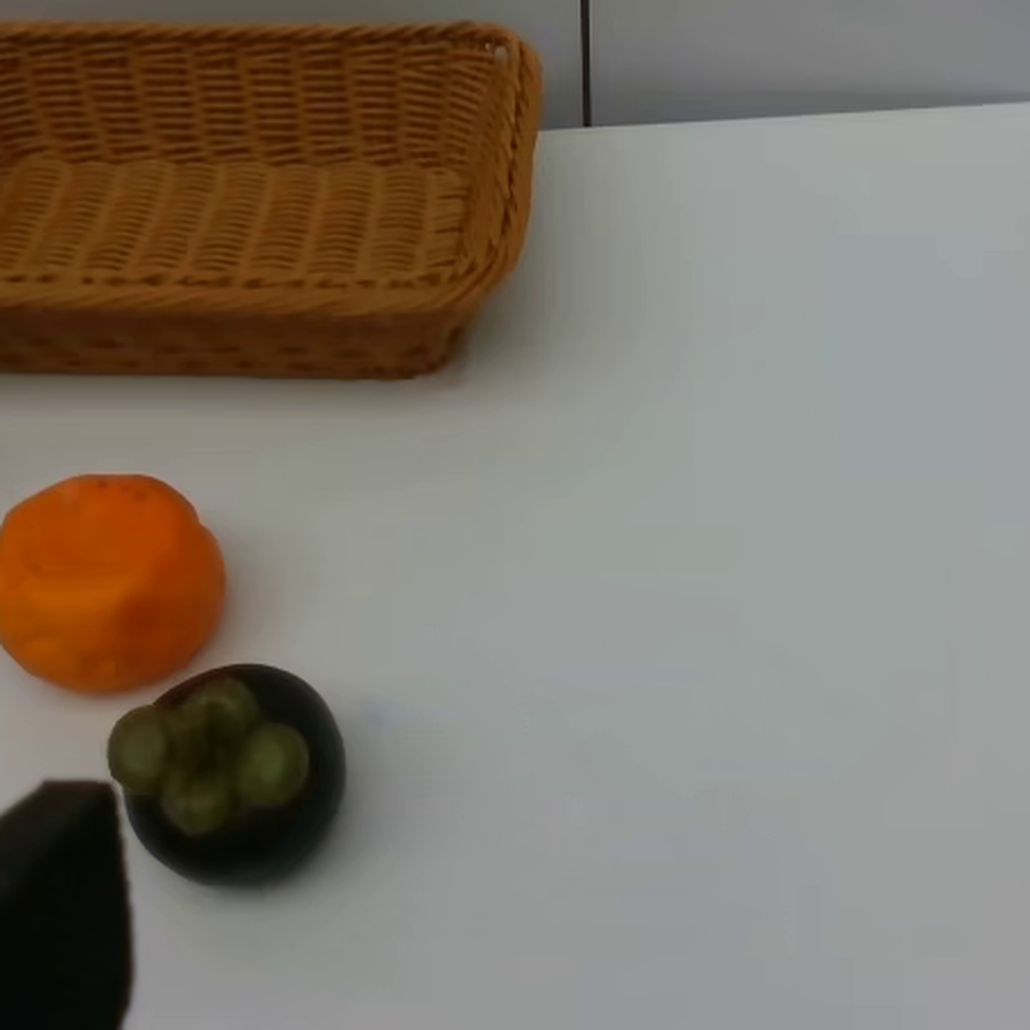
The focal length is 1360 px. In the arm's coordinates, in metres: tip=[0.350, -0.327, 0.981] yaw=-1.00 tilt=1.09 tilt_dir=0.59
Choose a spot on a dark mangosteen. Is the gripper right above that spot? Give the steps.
Dark mangosteen: pixel (236, 771)
Going straight down, the gripper lands: below the image
Offset right in the image ≈ -0.097 m
Offset up in the image ≈ 0.131 m
Image right, in the arm's axes = (cos(yaw), sin(yaw)) = (cos(-1.00), sin(-1.00)) = (0.540, -0.841)
Image up, in the arm's axes = (-sin(yaw), cos(yaw)) = (0.841, 0.540)
Move = offset right · image right + offset up · image up = -0.097 · (0.540, -0.841) + 0.131 · (0.841, 0.540) = (0.058, 0.152) m
Goal = tip + move = (0.350, -0.327) + (0.058, 0.152) = (0.408, -0.175) m
Length of the move = √(0.058² + 0.152²) = 0.163 m
Lined up (within 0.02 m)? 0.163 ≥ 0.02, so no
